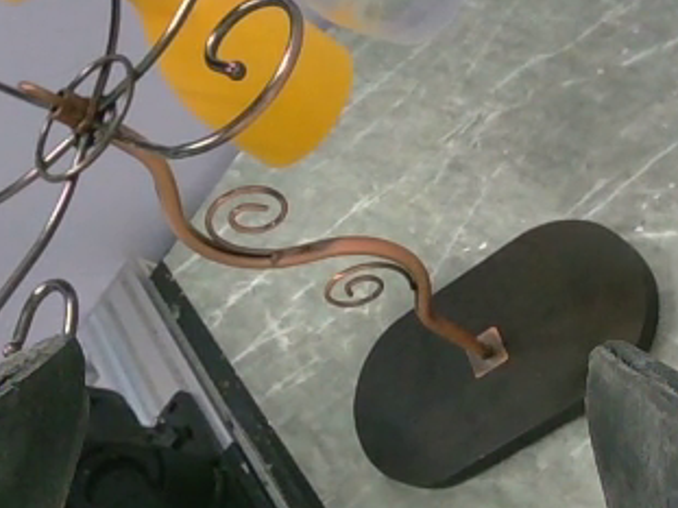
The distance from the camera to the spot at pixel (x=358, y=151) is 28.1 in.
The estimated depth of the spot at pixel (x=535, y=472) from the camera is 19.8 in.
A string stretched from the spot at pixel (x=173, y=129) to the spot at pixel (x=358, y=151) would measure 8.1 in.
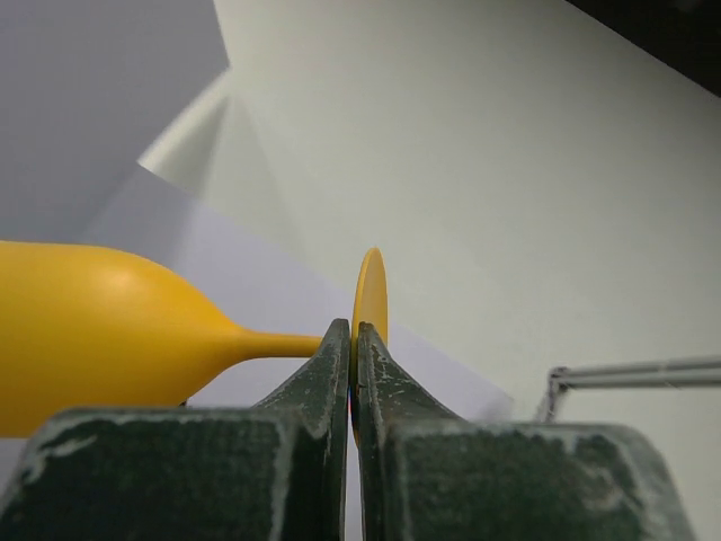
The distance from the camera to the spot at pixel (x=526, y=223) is 44.0 in.
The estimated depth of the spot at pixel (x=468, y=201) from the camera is 43.8 in.
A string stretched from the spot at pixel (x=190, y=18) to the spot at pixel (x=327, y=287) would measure 24.1 in.
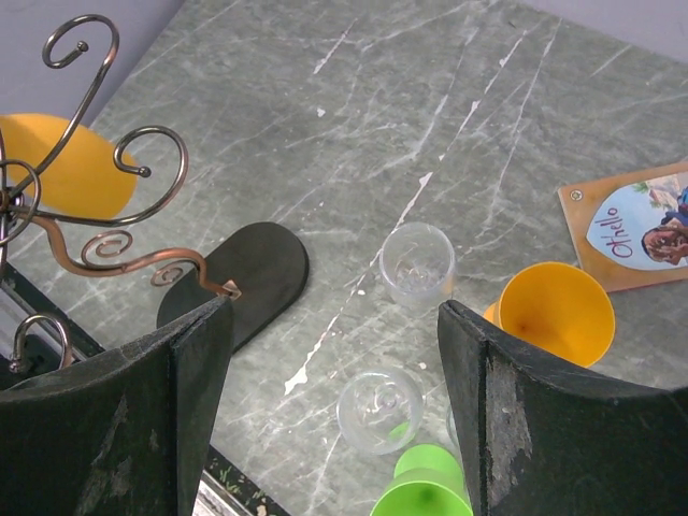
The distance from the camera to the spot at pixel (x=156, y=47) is 26.5 in.
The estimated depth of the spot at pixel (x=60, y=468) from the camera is 2.4 in.
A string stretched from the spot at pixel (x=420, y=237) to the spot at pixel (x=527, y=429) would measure 10.8 in.
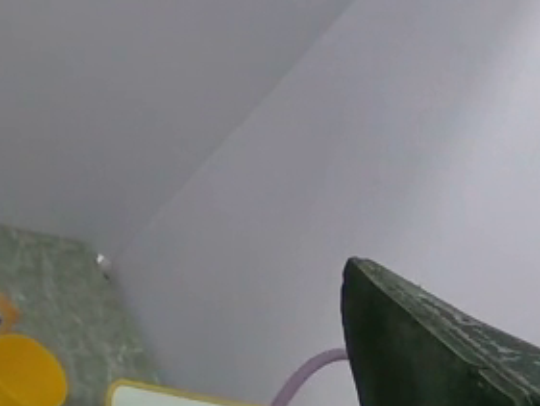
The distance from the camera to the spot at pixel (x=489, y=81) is 38.4 in.
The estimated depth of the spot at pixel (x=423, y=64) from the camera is 40.5 in.
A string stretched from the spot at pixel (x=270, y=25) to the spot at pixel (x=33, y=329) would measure 20.8 in.
